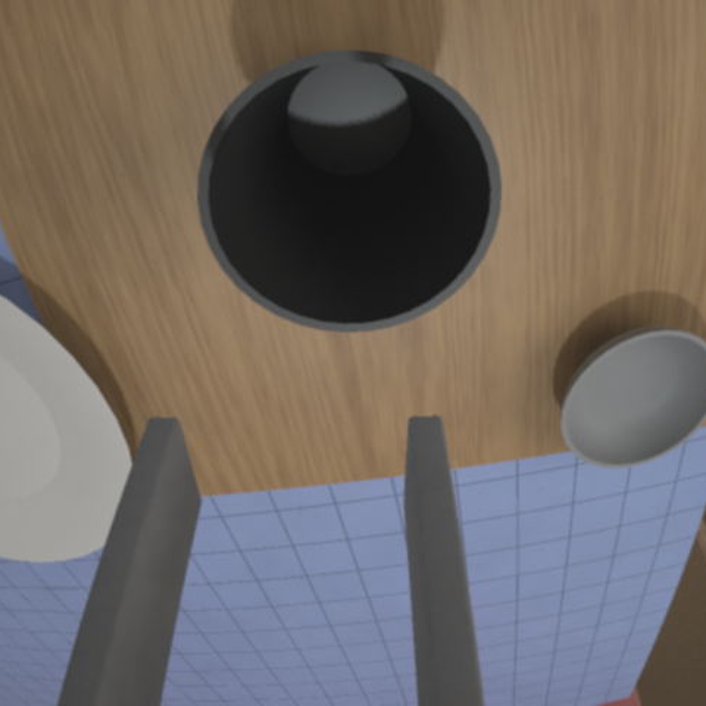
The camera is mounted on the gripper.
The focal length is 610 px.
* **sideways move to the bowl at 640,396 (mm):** right by 174
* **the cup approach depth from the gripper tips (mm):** 167
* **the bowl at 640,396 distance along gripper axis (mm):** 183
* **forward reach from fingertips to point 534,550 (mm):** 188
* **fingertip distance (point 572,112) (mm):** 215
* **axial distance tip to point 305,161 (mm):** 180
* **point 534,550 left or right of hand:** right
